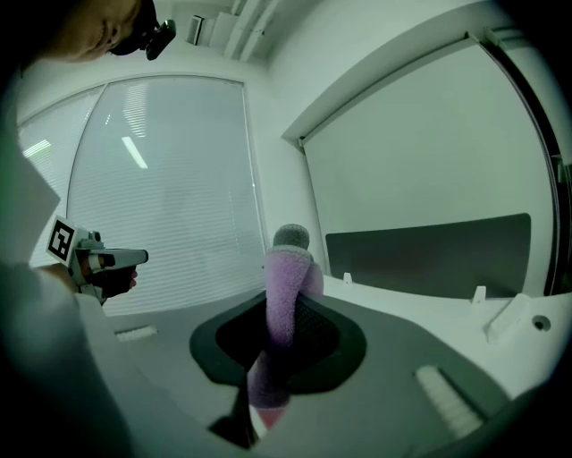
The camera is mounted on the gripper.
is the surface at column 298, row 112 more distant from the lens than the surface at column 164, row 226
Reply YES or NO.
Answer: YES
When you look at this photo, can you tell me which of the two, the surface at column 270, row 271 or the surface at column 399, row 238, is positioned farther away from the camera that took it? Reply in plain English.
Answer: Comparing the surface at column 399, row 238 and the surface at column 270, row 271, the more distant object is the surface at column 399, row 238.
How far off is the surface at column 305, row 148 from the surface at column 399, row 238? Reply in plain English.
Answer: A straight line from the surface at column 399, row 238 to the surface at column 305, row 148 would be 0.957 meters long.
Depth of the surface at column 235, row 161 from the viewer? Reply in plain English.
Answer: The depth at the surface at column 235, row 161 is 0.797 meters.
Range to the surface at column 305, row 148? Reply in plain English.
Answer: The surface at column 305, row 148 has a depth from the camera of 1.029 meters.
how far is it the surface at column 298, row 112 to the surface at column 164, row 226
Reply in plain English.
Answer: Measured in 3D, the distance from the surface at column 298, row 112 to the surface at column 164, row 226 is 1.147 meters.
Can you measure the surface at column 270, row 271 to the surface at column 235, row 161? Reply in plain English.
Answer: The 3D distance between the surface at column 270, row 271 and the surface at column 235, row 161 comes to 0.884 meters.
